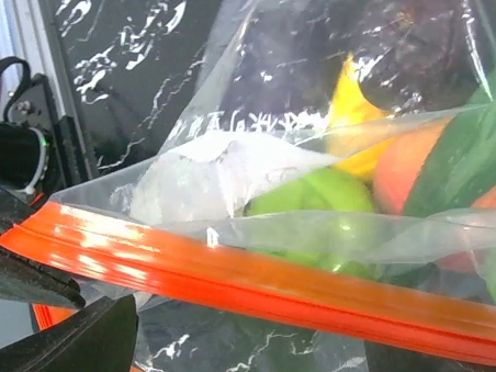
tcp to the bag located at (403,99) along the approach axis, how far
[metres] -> 0.082 metres
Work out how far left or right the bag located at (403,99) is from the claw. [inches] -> 2.5 inches to the right
